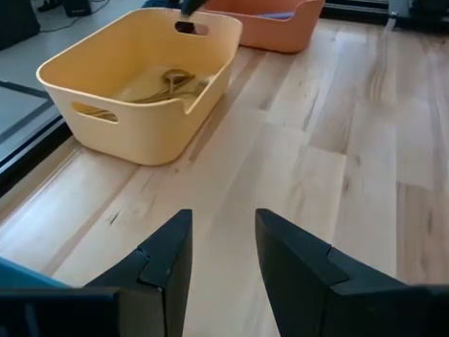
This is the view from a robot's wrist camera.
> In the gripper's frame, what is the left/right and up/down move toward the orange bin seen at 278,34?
Right by 103 mm, up by 87 mm
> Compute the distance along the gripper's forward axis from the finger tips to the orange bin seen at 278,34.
387 mm
